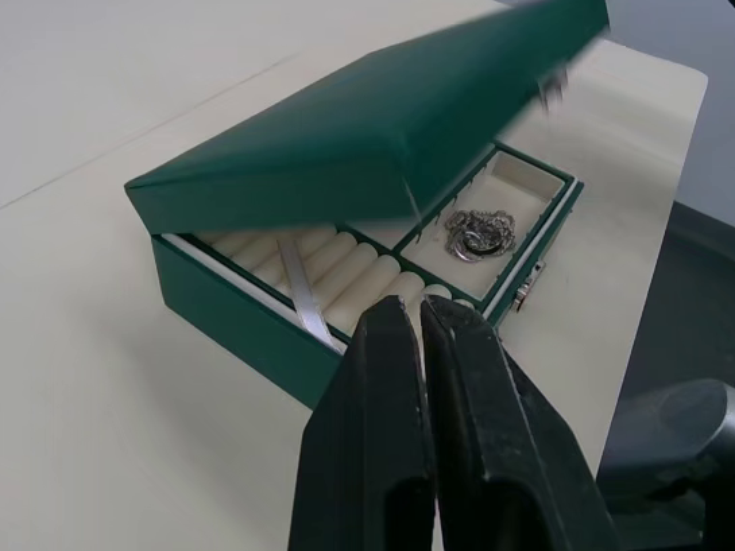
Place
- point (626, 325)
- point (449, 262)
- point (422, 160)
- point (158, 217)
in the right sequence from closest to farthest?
point (422, 160) < point (158, 217) < point (449, 262) < point (626, 325)

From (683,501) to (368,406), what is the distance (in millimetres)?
490

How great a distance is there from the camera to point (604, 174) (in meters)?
0.474

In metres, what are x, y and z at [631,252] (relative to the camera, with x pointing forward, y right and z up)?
(0.406, 0.203, 0.018)

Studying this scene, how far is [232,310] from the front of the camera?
0.256m

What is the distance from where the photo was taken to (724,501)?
37.0cm

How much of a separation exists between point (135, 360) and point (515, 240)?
23.0 cm

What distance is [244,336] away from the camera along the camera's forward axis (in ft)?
0.872

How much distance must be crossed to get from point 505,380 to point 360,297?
0.196 meters

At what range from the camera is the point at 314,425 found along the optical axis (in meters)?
0.071

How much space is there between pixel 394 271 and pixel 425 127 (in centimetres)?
15.6

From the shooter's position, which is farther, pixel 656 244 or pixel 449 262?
pixel 656 244

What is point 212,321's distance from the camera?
27.4 centimetres

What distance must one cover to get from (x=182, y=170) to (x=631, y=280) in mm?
320

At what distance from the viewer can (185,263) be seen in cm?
25.4

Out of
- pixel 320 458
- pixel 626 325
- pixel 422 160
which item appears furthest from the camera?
pixel 626 325

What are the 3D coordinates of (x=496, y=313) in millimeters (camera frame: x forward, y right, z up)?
(271, 66, -19)

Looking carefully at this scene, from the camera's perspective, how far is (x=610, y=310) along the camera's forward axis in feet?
1.204

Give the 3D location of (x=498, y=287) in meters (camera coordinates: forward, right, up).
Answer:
(0.281, 0.069, -0.006)

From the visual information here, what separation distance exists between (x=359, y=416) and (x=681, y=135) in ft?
1.982

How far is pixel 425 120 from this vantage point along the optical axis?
129mm

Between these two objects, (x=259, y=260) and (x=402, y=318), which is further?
(x=259, y=260)

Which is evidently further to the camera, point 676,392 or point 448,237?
point 676,392
